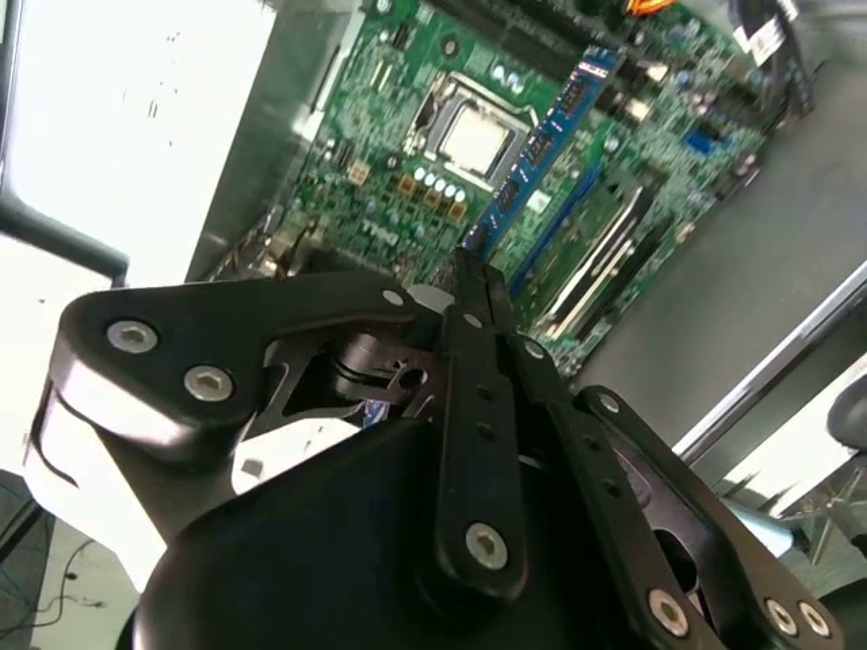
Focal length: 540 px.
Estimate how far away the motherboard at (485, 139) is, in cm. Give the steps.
True size ≈ 24.8 cm
Edge pixels: (333, 85), (699, 217)
Size in the image = √((699 - 333)² + (217 - 85)²) = 389 px
Distance from the camera = focal length × true size / size in the image = 540 × 24.8 / 389 = 34.4 cm
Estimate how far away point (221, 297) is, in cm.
9.0
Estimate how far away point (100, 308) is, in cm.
7.6
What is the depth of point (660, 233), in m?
0.353
